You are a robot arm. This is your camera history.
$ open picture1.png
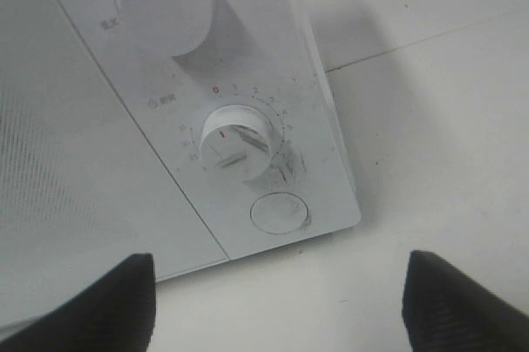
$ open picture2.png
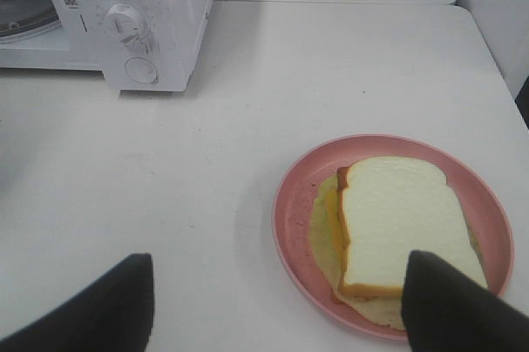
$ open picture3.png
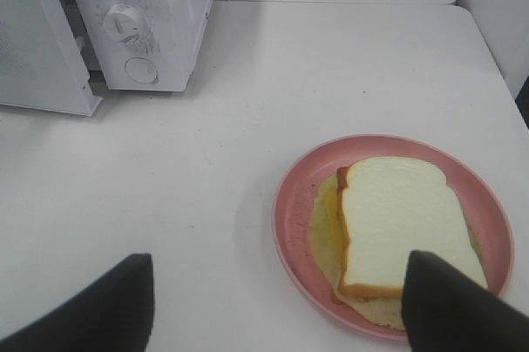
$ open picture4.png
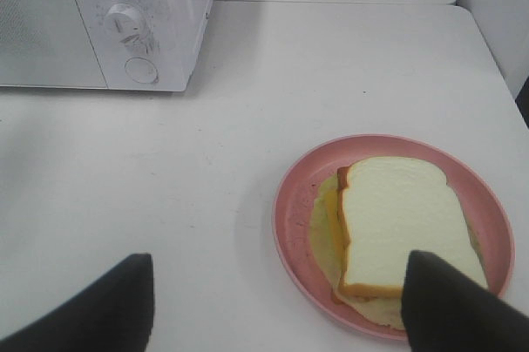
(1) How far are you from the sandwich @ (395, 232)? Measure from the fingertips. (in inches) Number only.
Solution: 10.0
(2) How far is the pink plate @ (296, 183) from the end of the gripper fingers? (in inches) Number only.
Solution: 12.3
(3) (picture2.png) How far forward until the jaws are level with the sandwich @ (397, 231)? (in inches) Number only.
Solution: 8.3
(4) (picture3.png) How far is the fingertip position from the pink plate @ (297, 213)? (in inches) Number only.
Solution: 11.7
